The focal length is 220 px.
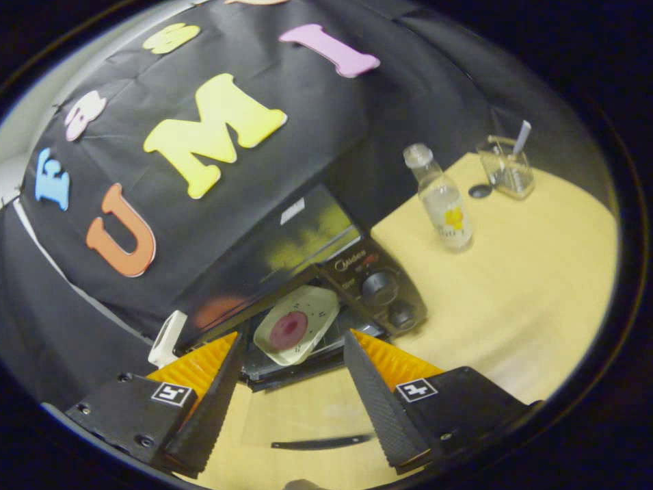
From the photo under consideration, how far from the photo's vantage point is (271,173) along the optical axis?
0.461 meters

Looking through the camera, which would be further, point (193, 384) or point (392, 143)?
point (392, 143)

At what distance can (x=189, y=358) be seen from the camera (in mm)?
87

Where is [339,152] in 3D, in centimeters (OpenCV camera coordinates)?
(3.8, -23.5, 45.4)

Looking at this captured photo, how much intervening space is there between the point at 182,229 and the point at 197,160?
0.204 meters

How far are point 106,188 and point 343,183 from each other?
0.661 meters

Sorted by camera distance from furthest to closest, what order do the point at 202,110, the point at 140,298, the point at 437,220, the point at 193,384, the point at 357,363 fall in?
the point at 140,298 > the point at 202,110 > the point at 437,220 > the point at 357,363 > the point at 193,384

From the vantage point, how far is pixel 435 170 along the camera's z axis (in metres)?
0.208

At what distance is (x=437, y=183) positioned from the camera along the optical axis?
0.211 metres

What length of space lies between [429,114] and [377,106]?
0.149 meters

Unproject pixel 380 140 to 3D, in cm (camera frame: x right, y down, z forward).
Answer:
(13.8, -27.5, 44.8)

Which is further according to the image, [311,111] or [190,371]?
[311,111]

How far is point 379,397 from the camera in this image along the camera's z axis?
0.072 metres

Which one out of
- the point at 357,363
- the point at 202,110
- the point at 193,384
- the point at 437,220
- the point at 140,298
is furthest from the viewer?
the point at 140,298

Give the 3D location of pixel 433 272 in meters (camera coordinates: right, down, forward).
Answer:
(0.148, 0.039, 0.268)

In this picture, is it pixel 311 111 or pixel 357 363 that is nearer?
pixel 357 363

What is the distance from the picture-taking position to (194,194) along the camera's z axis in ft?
1.476

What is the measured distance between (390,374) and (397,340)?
0.159 metres

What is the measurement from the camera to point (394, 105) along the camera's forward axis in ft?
1.335

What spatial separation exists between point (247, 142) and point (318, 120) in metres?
0.174

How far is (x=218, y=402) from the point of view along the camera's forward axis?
65 millimetres

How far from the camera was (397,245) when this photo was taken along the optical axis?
36.2 centimetres

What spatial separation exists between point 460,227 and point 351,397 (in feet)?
0.840
